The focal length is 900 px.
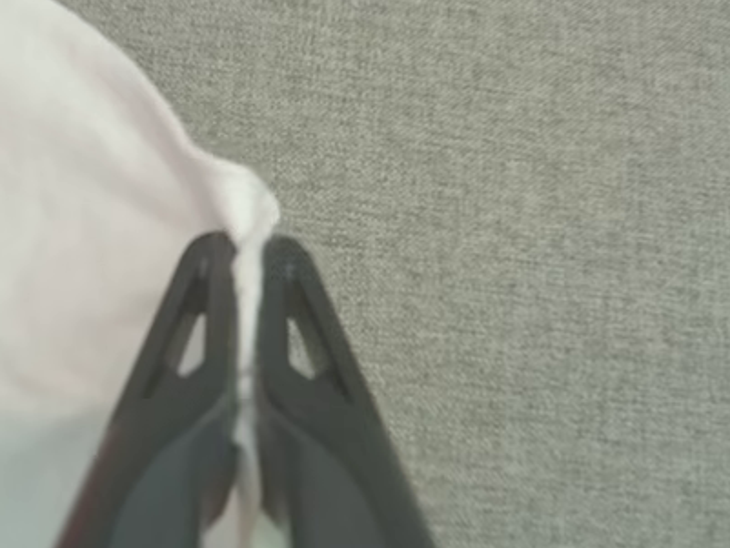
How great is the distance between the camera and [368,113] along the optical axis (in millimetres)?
173

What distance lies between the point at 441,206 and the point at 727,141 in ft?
0.209

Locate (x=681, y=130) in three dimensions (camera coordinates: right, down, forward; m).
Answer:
(0.063, -0.030, 0.191)

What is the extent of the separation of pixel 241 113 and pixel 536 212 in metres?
0.060

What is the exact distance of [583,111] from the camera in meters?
0.186

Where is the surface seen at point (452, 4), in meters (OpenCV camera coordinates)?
(0.018, -0.055, 0.183)

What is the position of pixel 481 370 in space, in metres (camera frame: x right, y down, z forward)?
(0.020, 0.017, 0.171)

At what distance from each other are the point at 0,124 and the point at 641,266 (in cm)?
12.3

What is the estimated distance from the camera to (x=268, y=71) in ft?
0.557

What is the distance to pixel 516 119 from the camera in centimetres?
18.2

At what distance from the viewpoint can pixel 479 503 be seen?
0.167 meters

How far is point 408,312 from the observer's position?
0.553ft

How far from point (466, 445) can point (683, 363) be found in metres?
0.046

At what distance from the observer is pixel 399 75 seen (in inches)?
6.96

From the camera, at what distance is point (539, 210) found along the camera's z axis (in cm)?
17.9

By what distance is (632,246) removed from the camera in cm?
18.4
